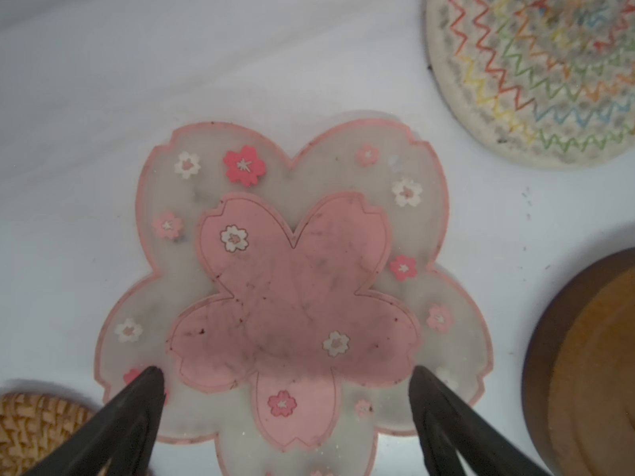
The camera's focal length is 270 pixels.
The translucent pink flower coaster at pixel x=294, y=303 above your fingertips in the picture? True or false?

True

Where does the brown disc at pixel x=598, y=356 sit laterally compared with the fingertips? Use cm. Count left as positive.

-12.8

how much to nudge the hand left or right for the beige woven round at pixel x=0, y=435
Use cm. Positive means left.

11.6

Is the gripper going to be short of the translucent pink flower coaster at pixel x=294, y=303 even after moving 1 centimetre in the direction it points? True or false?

True

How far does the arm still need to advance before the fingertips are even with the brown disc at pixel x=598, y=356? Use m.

0.013

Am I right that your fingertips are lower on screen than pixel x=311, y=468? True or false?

False

